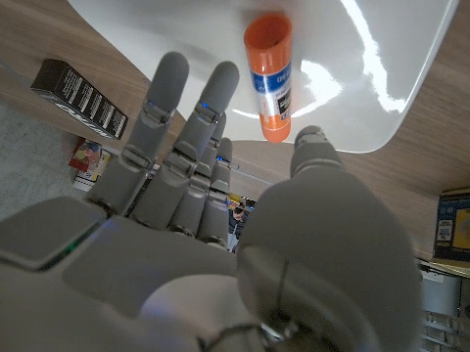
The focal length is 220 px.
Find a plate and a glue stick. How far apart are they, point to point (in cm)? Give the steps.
Plate: pixel (399, 89), depth: about 13.6 cm
Glue stick: pixel (270, 72), depth: about 13.1 cm
Offset in the image plane: about 8.2 cm
Depth offset = 13.6 - 13.1 = 0.5 cm
Straight-line distance = sqrt(offset in the image plane^2 + depth offset^2) = sqrt(8.2^2 + 0.5^2) = 8.2 cm
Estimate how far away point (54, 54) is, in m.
0.270
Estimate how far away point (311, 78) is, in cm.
15.4
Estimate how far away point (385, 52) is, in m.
0.120
